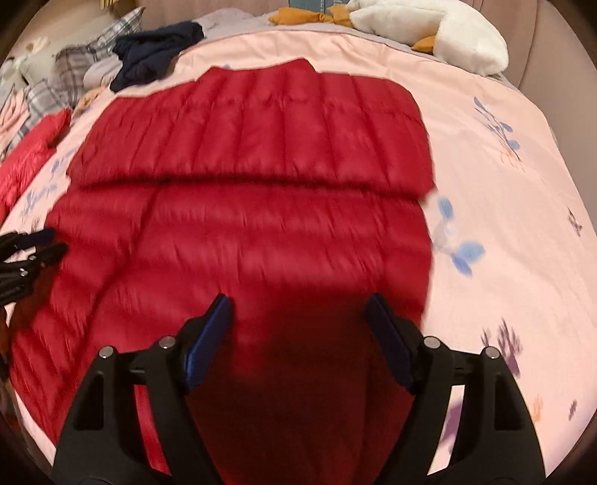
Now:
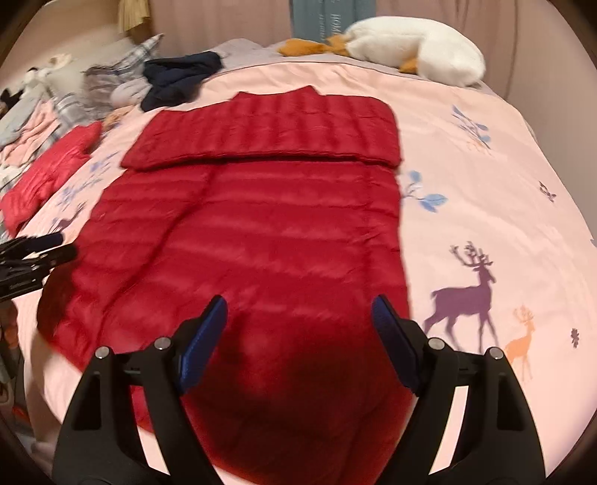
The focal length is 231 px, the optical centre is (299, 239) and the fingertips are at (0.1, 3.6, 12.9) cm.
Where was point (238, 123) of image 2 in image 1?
[190, 120]
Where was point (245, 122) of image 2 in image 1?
[199, 120]
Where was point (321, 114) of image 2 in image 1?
[315, 103]
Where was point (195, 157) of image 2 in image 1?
[129, 179]
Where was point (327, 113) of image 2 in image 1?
[325, 102]
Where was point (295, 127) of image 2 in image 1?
[272, 128]
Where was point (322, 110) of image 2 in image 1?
[317, 96]
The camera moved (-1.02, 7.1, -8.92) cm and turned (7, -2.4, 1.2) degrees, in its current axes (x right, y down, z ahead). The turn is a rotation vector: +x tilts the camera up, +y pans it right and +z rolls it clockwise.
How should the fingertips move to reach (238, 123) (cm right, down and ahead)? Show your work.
Same point in image 1: (190, 120)
Lens distortion: too large to triangulate
Estimated depth ≈ 26.9 cm
Right of the camera ≈ -8.0 cm
Down from the camera ≈ -15.2 cm
From the fingertips = (right, down, depth) - fingertips = (-8.0, -15.2, 26.9) - (0.1, 3.6, 12.9) = (-8.1, -18.8, 14.0) cm
If I closed now, would that point be between the fingertips? no
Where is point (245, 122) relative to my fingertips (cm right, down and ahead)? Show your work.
Same point in image 1: (199, 120)
Lens distortion: too large to triangulate
Estimated depth ≈ 26.8 cm
Right of the camera ≈ -7.1 cm
Down from the camera ≈ -15.2 cm
From the fingertips = (right, down, depth) - fingertips = (-7.1, -15.2, 26.8) - (0.1, 3.6, 12.9) = (-7.2, -18.8, 13.9) cm
If I closed now, would that point be between the fingertips? no
